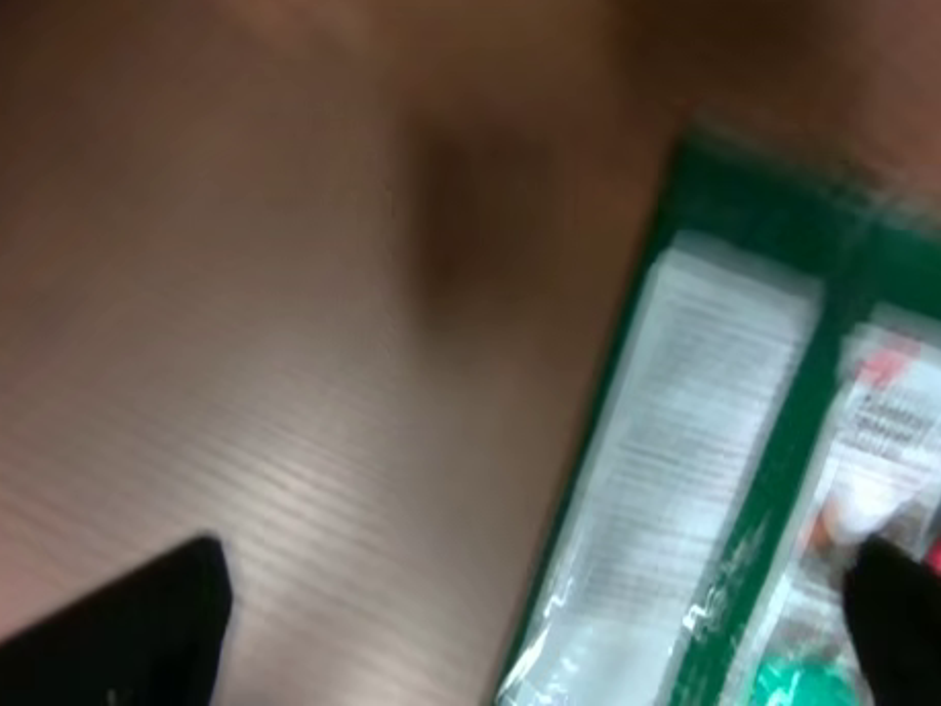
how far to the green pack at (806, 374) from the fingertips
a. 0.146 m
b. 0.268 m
a.
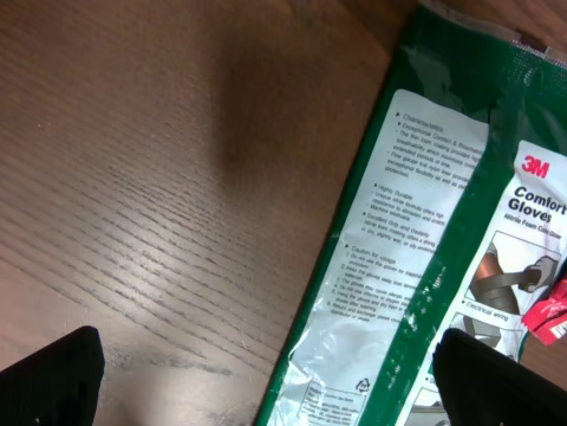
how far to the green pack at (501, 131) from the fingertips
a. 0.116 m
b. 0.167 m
b.
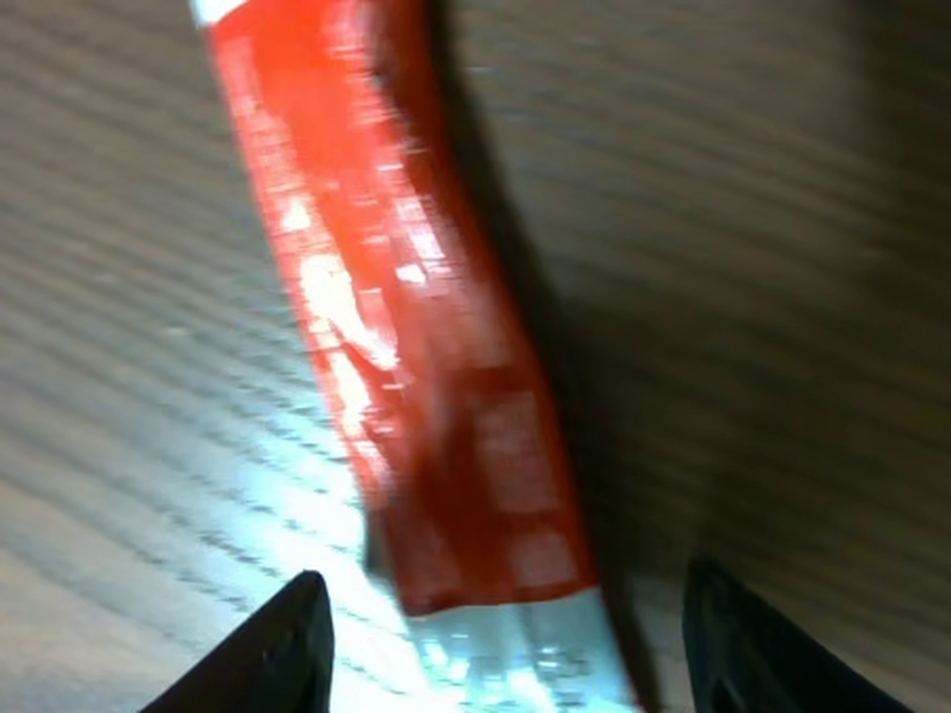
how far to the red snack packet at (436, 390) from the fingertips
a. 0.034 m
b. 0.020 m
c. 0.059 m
a.
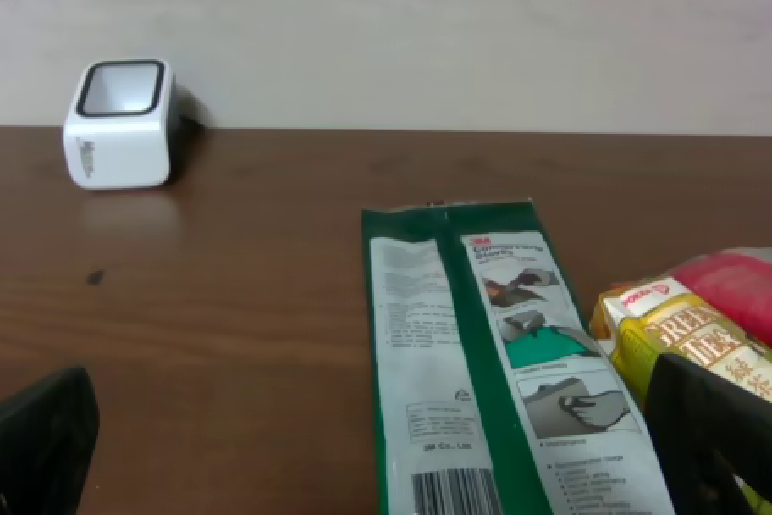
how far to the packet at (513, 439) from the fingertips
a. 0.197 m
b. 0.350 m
a.
